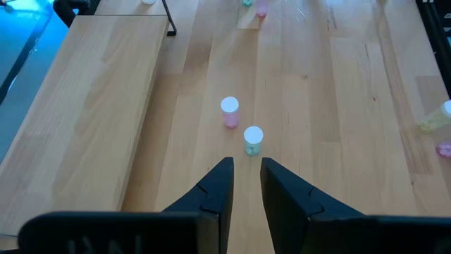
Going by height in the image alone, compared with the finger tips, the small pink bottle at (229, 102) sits higher.
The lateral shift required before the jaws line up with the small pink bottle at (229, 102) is 0.3 inches left.
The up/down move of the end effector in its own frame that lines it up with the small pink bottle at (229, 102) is 0.9 inches down.
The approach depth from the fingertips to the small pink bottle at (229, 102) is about 9.2 inches.
